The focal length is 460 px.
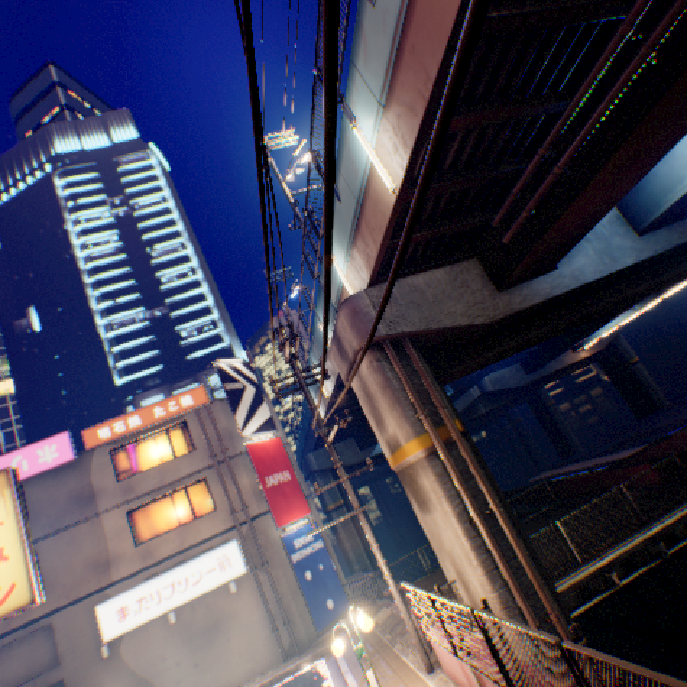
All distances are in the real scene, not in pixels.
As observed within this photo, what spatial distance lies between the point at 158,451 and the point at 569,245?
19.8 m

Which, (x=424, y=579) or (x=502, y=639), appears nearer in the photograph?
(x=502, y=639)

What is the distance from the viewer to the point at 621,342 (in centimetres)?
4471

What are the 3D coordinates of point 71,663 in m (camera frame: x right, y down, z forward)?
(-10.93, 12.82, 18.53)

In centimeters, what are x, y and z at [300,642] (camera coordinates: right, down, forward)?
(-186, 1272, 1975)

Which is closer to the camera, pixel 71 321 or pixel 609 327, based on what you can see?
pixel 609 327

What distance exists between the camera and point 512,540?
36.1 ft

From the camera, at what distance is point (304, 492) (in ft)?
80.0

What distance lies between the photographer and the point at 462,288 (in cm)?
1319

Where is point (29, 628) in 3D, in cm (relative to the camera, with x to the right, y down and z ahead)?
(-1281, 1161, 1878)

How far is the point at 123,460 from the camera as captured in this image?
2222 cm

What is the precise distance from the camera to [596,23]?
25.1 feet

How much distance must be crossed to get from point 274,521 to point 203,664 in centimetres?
610

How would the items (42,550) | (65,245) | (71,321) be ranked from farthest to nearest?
1. (65,245)
2. (71,321)
3. (42,550)

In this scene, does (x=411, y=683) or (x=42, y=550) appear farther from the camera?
(x=42, y=550)

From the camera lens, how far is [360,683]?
12.9 metres

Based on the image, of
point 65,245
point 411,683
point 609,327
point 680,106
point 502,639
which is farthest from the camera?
point 65,245

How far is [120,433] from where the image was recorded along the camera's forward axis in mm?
22006

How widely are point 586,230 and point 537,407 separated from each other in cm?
5080

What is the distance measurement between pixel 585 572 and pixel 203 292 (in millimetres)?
50879

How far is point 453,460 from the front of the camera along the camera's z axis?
39.1 ft

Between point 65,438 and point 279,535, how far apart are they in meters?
11.0

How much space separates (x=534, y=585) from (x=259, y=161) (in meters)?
11.4
